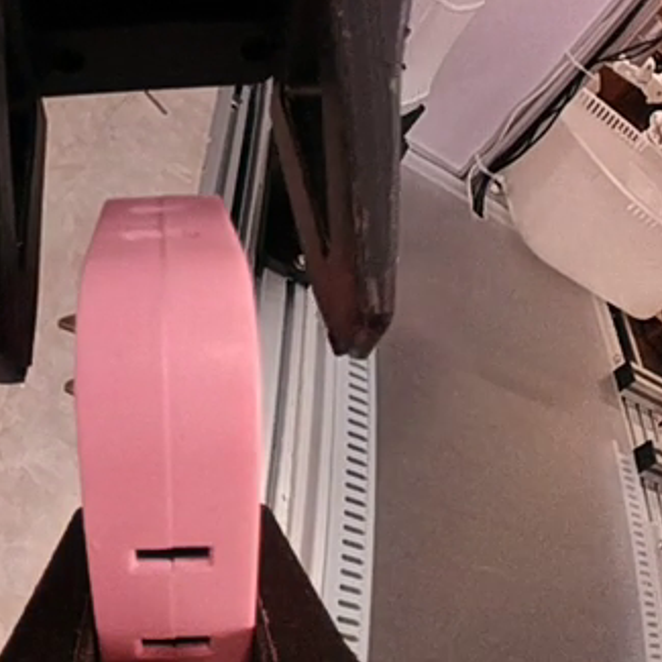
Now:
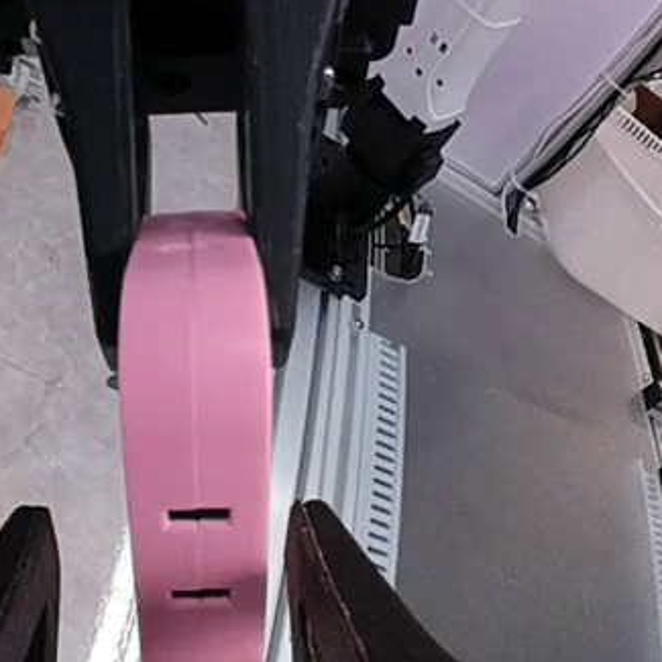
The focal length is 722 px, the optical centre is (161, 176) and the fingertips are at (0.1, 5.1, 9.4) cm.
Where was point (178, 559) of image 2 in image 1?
[148, 603]
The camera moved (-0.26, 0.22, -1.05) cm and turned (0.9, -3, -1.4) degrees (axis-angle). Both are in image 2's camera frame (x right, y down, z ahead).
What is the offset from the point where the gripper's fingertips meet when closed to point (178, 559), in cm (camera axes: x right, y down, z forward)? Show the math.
In image 1: (148, 603)
Lens distortion: too large to triangulate
Depth ≈ 8.6 cm
Right of the camera ≈ 0.2 cm
Down from the camera ≈ 5.1 cm
From the fingertips = (right, down, depth) − fingertips = (0.2, 5.1, 8.6) − (0.1, 5.1, 9.4) = (0.1, 0.0, -0.8) cm
Between the fingers? yes
